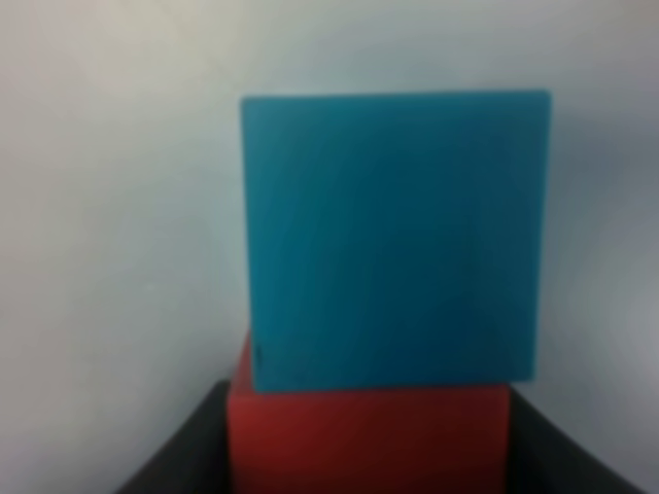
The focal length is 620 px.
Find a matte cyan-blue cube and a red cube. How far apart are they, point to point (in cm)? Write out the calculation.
Matte cyan-blue cube: at (394, 206), depth ≈ 8.7 cm
Red cube: at (415, 439), depth ≈ 9.8 cm
Difference in the image plane ≈ 3.6 cm
Depth difference = 9.8 − 8.7 = 1.1 cm
Total distance = √(difference in the image plane² + depth difference²) = √(3.6² + 1.1²) = 3.8 cm
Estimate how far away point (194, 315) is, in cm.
12.5
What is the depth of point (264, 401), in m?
0.095
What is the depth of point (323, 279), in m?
0.089
